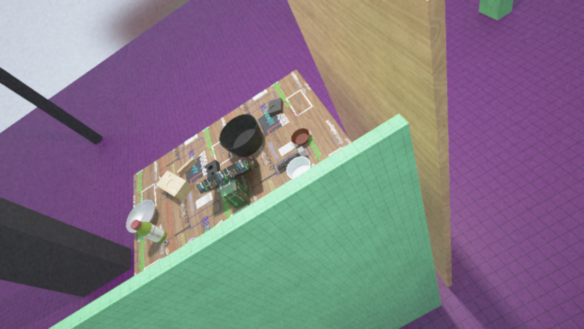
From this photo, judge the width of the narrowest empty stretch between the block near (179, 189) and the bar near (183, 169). About 0.011 m.
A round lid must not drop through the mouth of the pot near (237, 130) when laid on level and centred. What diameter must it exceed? About 0.142 m.
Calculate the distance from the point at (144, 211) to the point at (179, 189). About 0.182 m.
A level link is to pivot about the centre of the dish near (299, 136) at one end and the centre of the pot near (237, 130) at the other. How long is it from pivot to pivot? About 0.209 m.
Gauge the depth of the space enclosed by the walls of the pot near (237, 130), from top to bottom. About 0.066 m.
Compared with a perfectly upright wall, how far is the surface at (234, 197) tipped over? About 0 degrees.
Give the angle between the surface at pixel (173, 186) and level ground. About 2 degrees.
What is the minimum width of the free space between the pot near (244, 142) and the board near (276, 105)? About 0.058 m.
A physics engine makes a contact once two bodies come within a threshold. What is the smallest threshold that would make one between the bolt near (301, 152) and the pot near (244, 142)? About 0.118 m.
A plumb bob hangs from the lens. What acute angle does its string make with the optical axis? About 41 degrees.
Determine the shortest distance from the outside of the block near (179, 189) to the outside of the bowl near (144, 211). About 0.053 m.
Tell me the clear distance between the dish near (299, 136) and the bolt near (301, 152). About 0.012 m.
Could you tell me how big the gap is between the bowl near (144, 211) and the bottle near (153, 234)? About 0.035 m.
